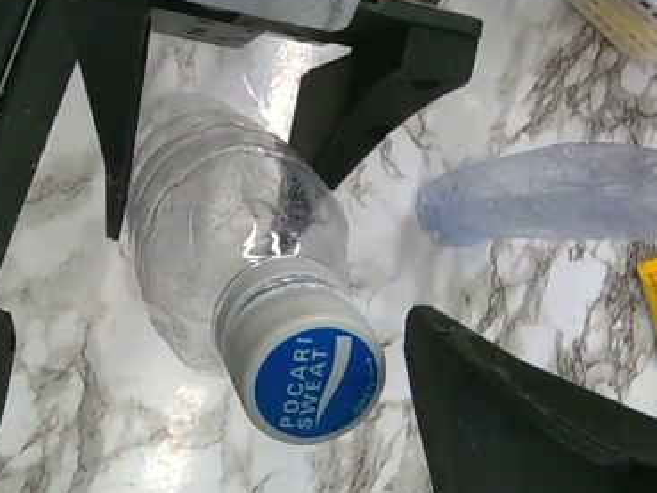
Q1. If the slim blue-tinted bottle at [586, 194] were turned to face toward the blue-topped cap at [312, 379], which way would it face in the image, right or left?
a) right b) left
A1. b) left

Q2. Should the photographer's focus distance for the slim blue-tinted bottle at [586, 194] be set farther or nearer compared with that for the blue-topped cap at [312, 379]?
a) farther b) nearer
A2. a) farther

Q3. Keeping the blue-topped cap at [312, 379] visible while masking the slim blue-tinted bottle at [586, 194], from which side of the image should a card slide in: left or right?
a) left b) right
A3. b) right

Q4. Judging sizes from this photo as if everything were the same distance away, would you overestimate or underestimate the size of the slim blue-tinted bottle at [586, 194] relative to the blue-topped cap at [312, 379]?
a) overestimate b) underestimate
A4. b) underestimate

